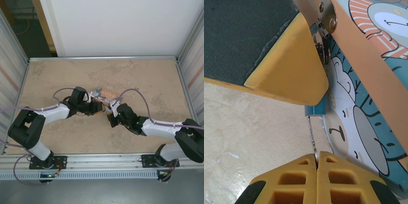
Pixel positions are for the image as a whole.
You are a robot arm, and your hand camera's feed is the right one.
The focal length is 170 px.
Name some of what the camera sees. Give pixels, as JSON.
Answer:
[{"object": "thin silvery key", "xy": [312, 136]}]

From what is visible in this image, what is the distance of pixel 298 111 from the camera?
19.5cm

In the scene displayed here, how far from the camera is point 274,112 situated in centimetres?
20.2

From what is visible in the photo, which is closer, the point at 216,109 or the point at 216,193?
the point at 216,193

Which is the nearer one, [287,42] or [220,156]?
[287,42]

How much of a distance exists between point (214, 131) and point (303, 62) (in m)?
0.185

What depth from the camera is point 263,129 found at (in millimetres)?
196

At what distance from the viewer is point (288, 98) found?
0.242ft

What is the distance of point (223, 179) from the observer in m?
0.182

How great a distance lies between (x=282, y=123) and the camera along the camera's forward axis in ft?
0.634

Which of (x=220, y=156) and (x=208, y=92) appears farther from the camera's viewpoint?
(x=208, y=92)

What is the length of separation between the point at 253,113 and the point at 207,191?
9.2 cm

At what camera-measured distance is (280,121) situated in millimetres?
195

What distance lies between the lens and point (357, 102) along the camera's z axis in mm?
73

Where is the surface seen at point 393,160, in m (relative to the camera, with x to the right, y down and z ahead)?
(0.032, 0.021, 0.059)

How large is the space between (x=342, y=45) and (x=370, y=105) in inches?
1.18

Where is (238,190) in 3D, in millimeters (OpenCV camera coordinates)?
(-68, 89, 173)
